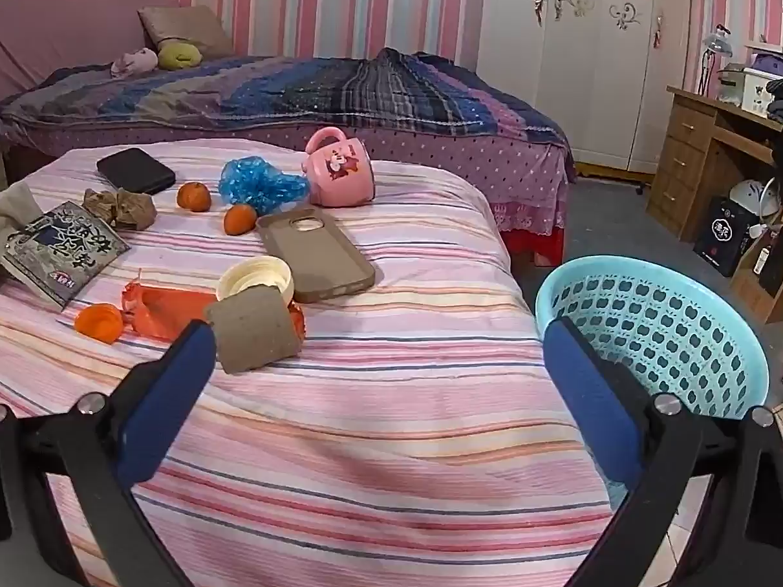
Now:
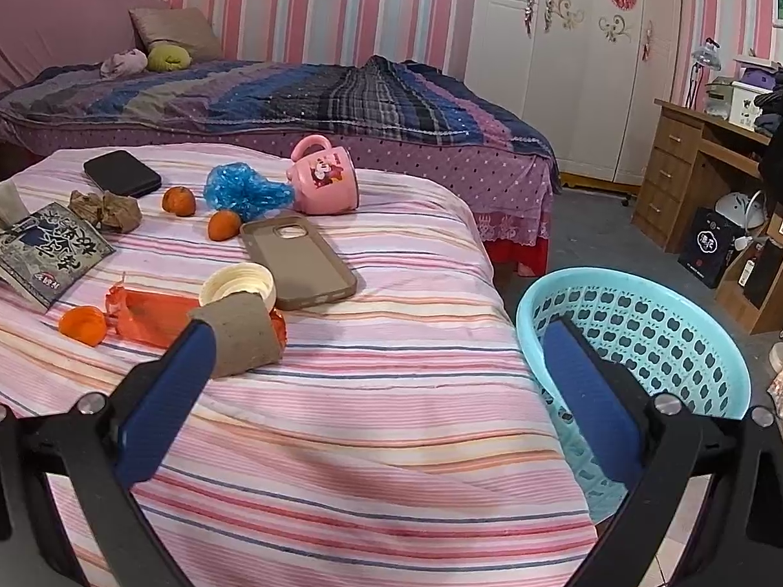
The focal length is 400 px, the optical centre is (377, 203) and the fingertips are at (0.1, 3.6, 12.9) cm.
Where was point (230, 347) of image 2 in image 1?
[248, 340]
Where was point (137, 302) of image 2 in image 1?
[153, 299]
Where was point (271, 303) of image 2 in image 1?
[289, 296]
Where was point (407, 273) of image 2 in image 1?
[425, 263]
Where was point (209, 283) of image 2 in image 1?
[226, 277]
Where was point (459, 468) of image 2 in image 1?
[480, 459]
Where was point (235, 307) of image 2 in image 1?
[252, 301]
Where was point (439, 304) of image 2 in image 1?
[458, 293]
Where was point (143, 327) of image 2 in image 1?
[160, 323]
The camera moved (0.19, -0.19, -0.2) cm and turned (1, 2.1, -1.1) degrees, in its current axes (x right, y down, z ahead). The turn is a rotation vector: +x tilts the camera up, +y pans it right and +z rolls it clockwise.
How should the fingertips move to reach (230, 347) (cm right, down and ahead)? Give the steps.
Match in image 1: (248, 340)
Lens distortion: too large to triangulate
Estimated depth ≈ 22.9 cm
Right of the camera ≈ -9.3 cm
Down from the camera ≈ 9.1 cm
Offset = (right, down, depth) - fingertips = (-9.3, 9.1, 22.9) - (0.1, 3.6, 12.9) = (-9.4, 5.5, 10.0) cm
Between the fingers? no
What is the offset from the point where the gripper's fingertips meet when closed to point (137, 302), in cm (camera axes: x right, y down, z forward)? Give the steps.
Match in image 1: (153, 299)
Lens distortion: too large to triangulate
Estimated depth ≈ 26.6 cm
Right of the camera ≈ -18.9 cm
Down from the camera ≈ 7.8 cm
Offset = (right, down, depth) - fingertips = (-18.9, 7.8, 26.6) - (0.1, 3.6, 12.9) = (-19.0, 4.2, 13.7) cm
Between the fingers? no
